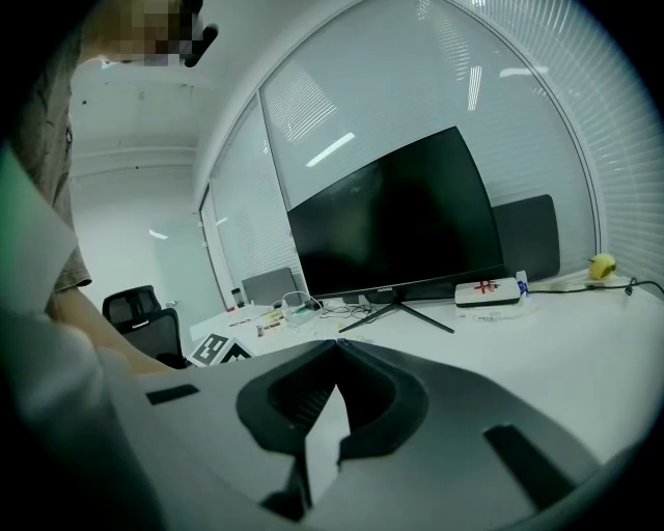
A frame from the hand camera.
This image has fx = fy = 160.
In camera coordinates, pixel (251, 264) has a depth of 1.21m.
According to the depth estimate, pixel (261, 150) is 0.85m from the camera.
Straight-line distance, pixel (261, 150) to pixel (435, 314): 1.27m.
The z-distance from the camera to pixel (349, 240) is 0.47m.
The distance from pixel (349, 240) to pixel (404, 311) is 0.30m.
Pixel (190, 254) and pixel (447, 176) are 3.13m apart.
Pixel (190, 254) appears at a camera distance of 2.01m.
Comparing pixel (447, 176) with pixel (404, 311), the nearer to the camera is pixel (447, 176).
